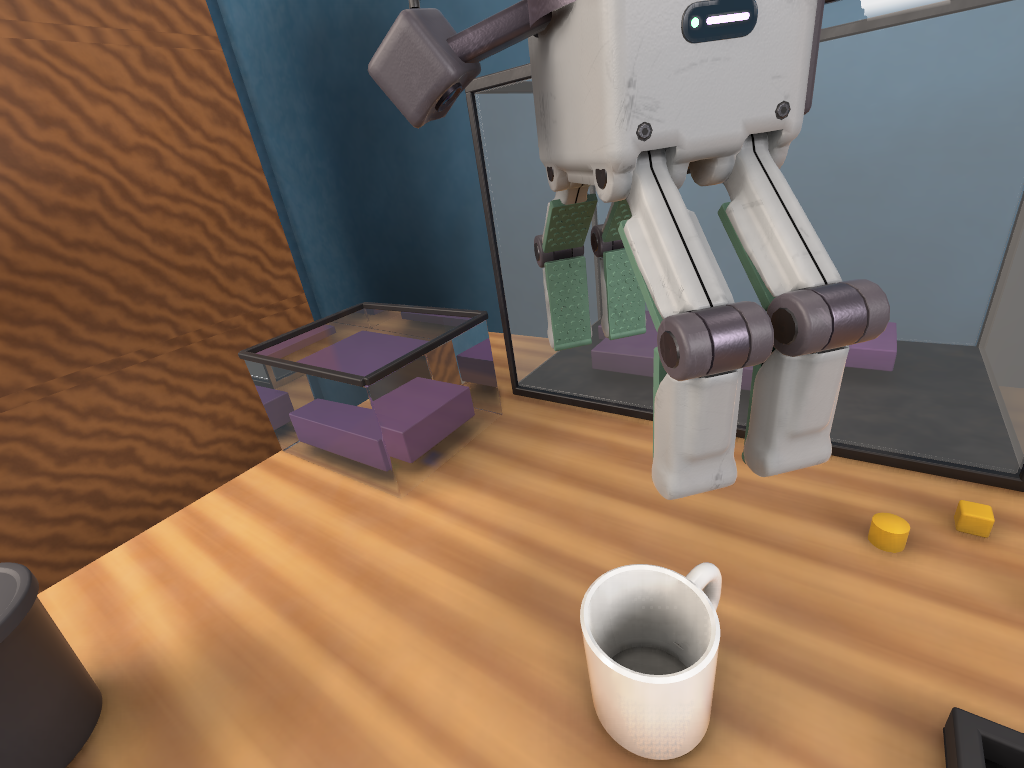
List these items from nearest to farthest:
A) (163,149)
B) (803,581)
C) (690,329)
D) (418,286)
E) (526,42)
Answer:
(690,329) → (803,581) → (163,149) → (526,42) → (418,286)

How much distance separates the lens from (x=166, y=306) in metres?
0.848

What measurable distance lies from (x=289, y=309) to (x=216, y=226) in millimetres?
206

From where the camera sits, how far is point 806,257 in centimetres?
11.9

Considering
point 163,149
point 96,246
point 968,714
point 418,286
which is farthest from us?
point 418,286

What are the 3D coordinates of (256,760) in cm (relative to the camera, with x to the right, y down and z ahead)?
(-15.1, 22.2, 28.2)

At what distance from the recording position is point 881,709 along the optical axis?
0.260 meters

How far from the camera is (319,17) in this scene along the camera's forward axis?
4.833ft

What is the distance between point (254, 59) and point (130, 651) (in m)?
2.023

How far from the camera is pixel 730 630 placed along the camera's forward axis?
0.312 metres

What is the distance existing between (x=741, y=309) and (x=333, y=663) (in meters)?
0.353

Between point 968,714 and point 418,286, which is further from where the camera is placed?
point 418,286

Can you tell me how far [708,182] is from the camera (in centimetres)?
13.7

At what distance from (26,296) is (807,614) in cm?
102.7

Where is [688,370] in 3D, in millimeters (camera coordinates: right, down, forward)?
(40, -3, 109)

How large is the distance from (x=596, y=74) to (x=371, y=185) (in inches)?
68.27

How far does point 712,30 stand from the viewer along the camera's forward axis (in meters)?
0.113

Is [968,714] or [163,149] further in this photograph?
[163,149]

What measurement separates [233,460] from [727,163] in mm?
1082

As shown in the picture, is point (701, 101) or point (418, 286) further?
point (418, 286)

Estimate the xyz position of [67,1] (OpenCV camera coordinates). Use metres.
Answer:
(-0.645, -0.555, 0.693)

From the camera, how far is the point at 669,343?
11.3 centimetres

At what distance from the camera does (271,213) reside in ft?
3.193
